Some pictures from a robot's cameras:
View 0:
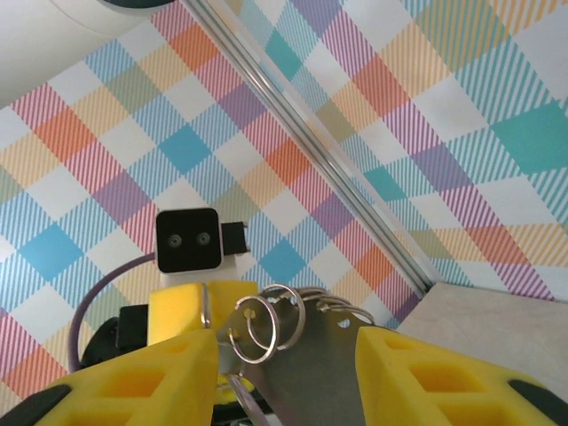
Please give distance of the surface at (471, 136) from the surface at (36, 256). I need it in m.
About 0.823 metres.

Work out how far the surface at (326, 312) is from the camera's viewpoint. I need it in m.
About 0.122 metres.

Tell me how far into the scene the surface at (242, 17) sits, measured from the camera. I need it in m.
Around 0.743 metres.

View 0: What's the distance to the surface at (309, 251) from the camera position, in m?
0.857 metres, roughly.

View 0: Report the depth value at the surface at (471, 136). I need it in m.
It's 0.506 metres away.

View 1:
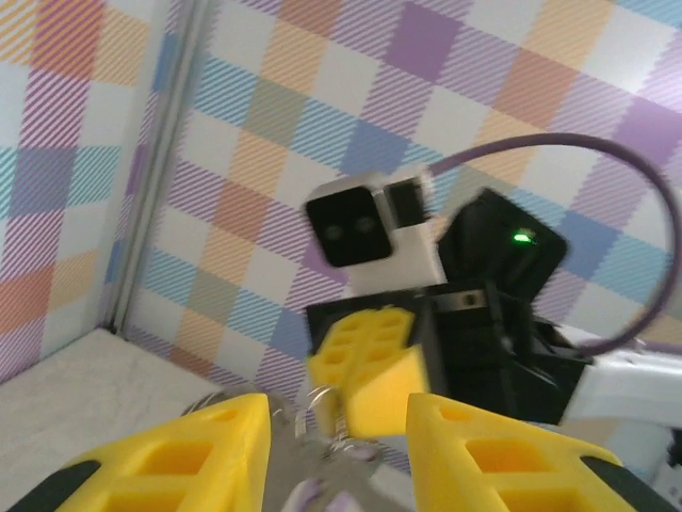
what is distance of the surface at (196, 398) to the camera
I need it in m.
Somewhere near 0.697 metres.

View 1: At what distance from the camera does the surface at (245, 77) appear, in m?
Depth: 0.666 metres.

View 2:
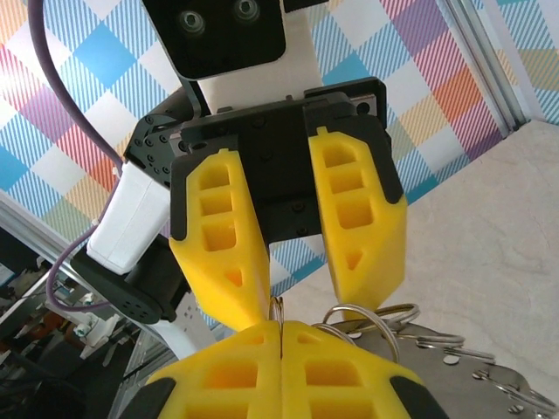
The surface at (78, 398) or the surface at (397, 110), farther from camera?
It would be the surface at (78, 398).

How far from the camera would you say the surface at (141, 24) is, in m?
About 0.651 metres from the camera.

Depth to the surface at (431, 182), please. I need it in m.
Somewhere near 0.833 metres.

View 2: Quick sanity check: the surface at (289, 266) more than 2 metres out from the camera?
No

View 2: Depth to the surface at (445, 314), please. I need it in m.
I'd say 0.526 metres.

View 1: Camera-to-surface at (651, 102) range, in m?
0.578 metres from the camera.

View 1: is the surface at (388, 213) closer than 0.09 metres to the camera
No

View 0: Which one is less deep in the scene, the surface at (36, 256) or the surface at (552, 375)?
That would be the surface at (552, 375).

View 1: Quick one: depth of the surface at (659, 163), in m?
That's 0.597 metres.

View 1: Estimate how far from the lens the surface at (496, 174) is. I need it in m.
Around 0.640 metres.

